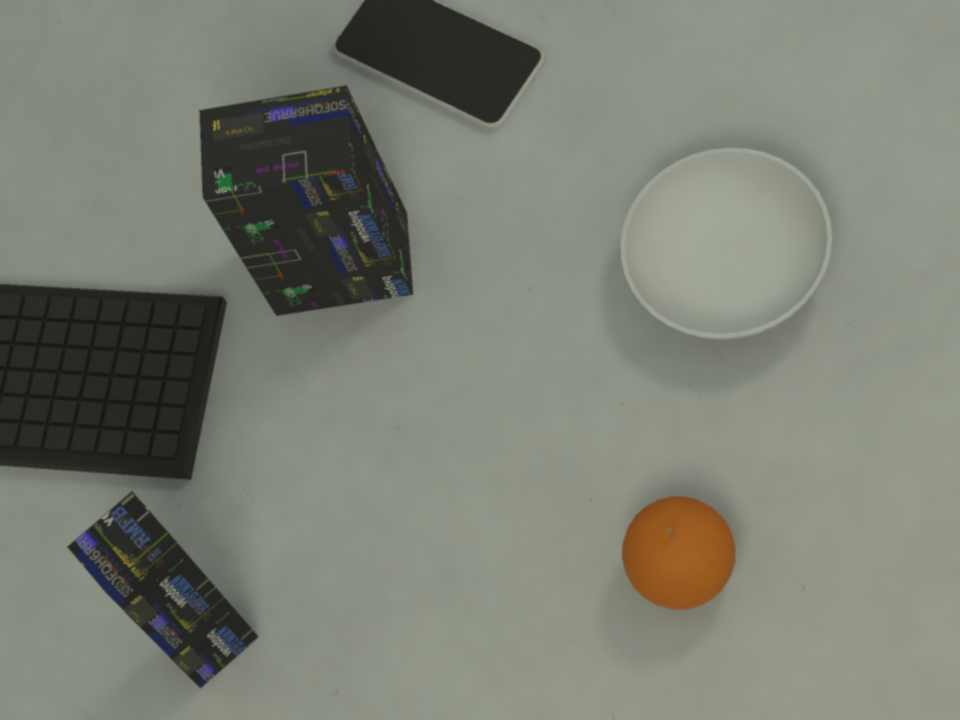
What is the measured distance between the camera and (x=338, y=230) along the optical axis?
166.3cm

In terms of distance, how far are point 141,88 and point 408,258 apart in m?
0.255

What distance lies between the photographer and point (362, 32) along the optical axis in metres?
1.838

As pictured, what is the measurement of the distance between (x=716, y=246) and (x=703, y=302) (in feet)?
0.136

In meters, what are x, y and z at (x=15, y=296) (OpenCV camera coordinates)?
(-0.320, -0.044, 1.795)

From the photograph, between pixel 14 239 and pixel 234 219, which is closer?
pixel 234 219

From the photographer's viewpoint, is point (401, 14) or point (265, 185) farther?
point (401, 14)

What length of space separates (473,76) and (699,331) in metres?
0.271

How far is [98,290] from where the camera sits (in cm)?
178.8

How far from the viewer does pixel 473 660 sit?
1642mm

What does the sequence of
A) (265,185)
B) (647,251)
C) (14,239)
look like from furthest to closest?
(14,239) → (647,251) → (265,185)

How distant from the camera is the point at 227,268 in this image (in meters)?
1.791

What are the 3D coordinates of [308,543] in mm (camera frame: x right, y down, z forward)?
(-112, 120, 1696)

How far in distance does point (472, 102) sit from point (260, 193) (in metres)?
0.240

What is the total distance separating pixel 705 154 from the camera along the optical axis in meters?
1.712

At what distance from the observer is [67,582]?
1718mm

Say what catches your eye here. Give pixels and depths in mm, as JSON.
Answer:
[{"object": "box", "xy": [306, 200], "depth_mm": 1624}]

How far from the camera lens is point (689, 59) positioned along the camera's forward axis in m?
1.789
